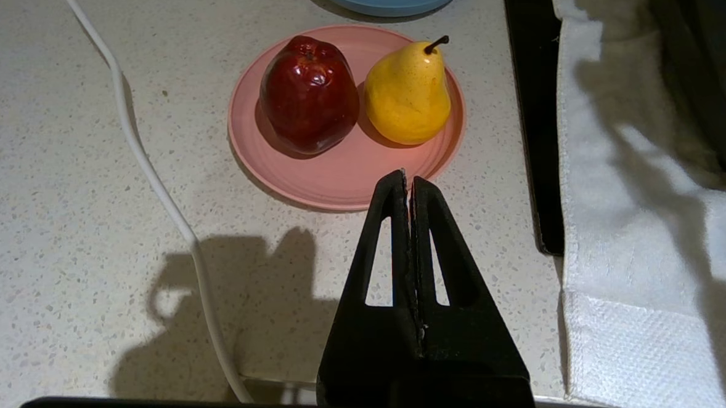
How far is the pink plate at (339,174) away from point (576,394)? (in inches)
8.5 in
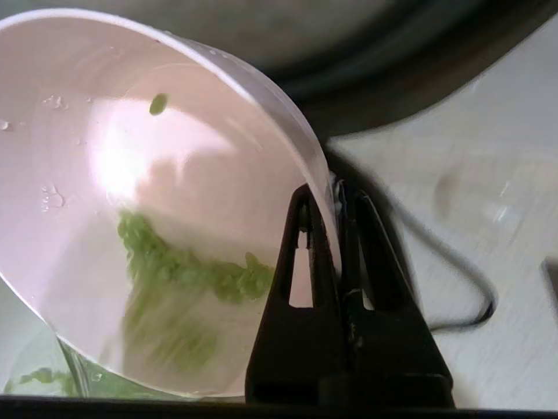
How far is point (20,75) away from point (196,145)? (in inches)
2.8 in
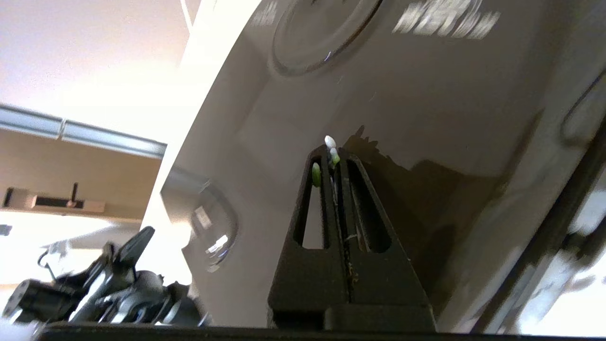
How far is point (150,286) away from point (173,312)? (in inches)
2.4 in
